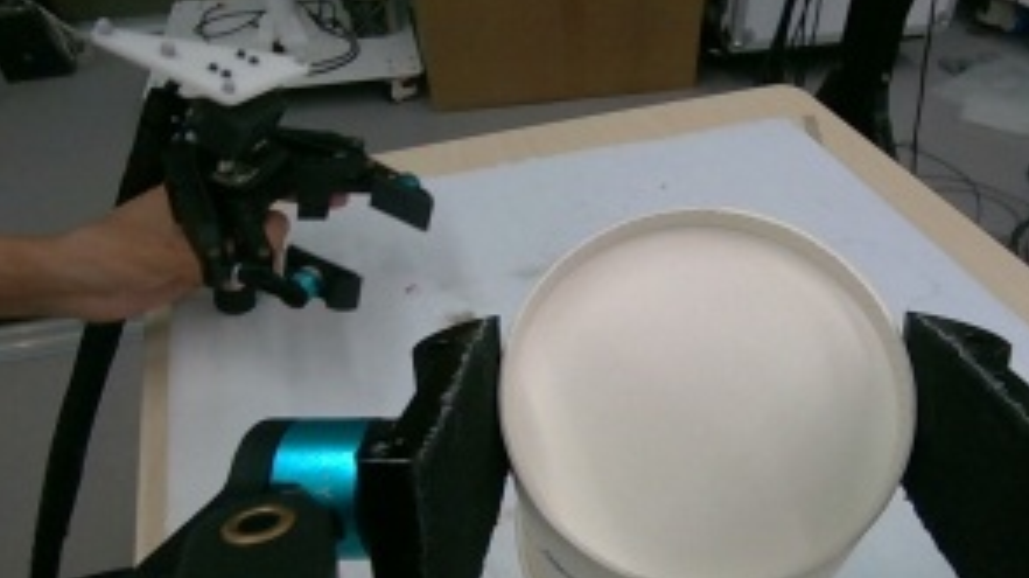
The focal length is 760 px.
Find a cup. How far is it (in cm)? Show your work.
Position in the image: (698, 429)
Edges: (509, 450), (908, 450)
Size in pixels = 908 - 509 = 399 px
Physical size ~ 4.7 cm
Distance = focal length * physical size / size in pixels = 760 * 4.7 / 399 = 9.0 cm
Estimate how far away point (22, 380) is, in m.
1.25
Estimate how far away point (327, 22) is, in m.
2.10
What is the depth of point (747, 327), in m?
0.10
